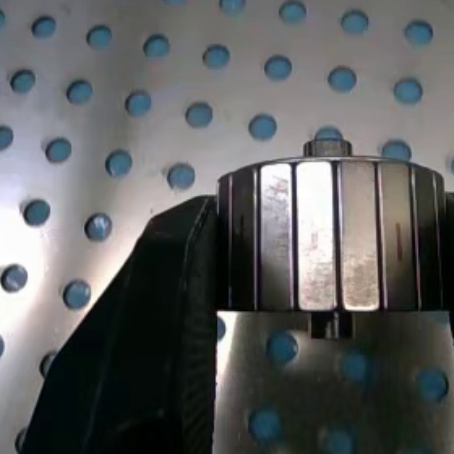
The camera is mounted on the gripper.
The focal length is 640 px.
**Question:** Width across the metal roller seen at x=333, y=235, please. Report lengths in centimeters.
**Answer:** 3.2 cm.

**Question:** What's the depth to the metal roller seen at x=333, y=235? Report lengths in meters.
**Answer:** 0.089 m.

